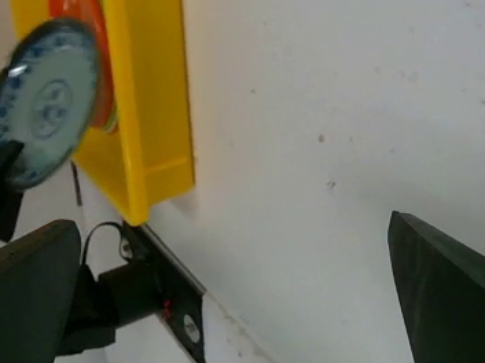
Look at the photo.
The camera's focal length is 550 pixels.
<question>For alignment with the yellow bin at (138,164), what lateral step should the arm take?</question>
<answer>3 in to the left</answer>
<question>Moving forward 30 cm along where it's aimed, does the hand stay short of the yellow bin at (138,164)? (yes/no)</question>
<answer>no</answer>
